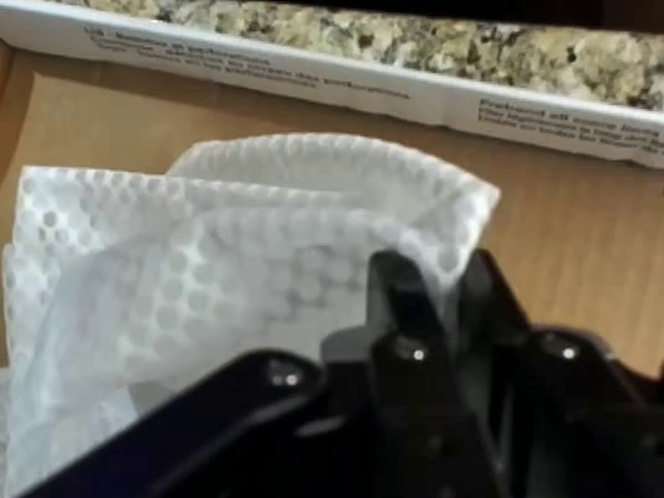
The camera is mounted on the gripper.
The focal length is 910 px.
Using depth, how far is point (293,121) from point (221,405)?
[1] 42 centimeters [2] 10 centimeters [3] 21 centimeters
3
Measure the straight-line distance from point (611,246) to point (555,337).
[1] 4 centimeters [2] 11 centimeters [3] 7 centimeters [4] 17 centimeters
4
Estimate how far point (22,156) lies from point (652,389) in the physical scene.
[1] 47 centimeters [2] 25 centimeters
2
